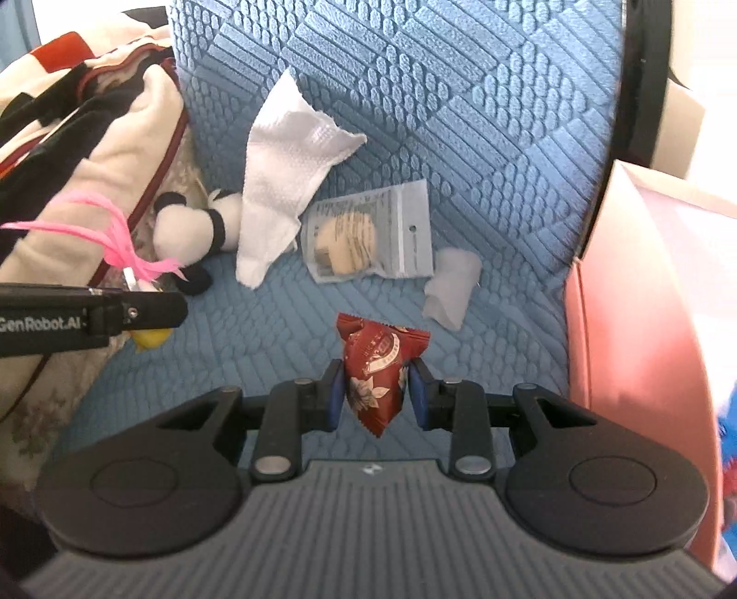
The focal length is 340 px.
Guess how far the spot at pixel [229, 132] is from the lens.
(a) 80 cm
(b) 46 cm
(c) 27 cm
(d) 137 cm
c

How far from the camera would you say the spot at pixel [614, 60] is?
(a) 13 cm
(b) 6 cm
a

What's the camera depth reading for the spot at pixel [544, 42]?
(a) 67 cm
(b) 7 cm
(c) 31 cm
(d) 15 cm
d

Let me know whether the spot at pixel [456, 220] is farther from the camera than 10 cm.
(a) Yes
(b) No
a

